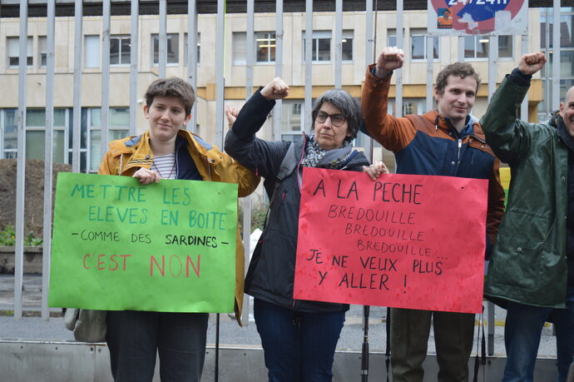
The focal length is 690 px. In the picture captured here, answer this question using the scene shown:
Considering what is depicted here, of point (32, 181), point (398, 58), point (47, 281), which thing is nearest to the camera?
point (398, 58)

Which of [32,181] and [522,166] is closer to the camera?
[522,166]

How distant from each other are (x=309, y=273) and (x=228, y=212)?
51 centimetres

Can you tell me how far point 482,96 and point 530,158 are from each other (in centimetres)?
1715

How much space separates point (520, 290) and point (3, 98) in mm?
26782

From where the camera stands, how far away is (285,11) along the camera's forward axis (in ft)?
16.5

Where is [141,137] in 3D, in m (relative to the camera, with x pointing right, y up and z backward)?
(-0.73, 0.27, -3.45)

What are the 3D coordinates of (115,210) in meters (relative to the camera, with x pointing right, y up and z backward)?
(-0.85, -0.10, -3.41)

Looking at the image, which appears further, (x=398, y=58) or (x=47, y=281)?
(x=47, y=281)

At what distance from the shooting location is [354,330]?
6488 mm

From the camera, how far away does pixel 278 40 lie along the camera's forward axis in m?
4.78

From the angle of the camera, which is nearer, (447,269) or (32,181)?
(447,269)

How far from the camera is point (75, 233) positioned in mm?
3398

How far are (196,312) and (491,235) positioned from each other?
1.67 metres

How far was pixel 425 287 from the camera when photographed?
350 centimetres

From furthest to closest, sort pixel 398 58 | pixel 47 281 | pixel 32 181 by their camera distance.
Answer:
pixel 32 181
pixel 47 281
pixel 398 58

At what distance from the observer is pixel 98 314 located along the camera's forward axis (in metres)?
3.38

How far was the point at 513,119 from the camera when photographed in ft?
11.2

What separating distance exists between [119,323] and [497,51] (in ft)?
10.1

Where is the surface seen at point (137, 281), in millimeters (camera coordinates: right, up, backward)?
(-734, -445, -3375)

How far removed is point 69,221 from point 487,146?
221 cm

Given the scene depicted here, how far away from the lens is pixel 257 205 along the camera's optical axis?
1650 cm

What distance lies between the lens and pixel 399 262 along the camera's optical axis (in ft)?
11.5
